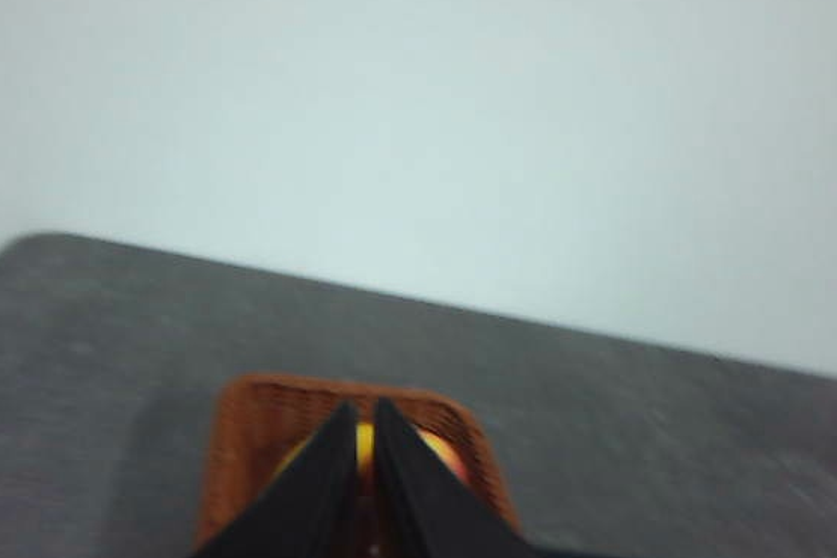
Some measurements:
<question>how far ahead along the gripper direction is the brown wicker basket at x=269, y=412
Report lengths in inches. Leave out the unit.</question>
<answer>12.5</answer>
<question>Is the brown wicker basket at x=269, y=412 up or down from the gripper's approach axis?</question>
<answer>down</answer>
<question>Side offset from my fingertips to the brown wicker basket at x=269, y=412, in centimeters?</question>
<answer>left by 7.1</answer>
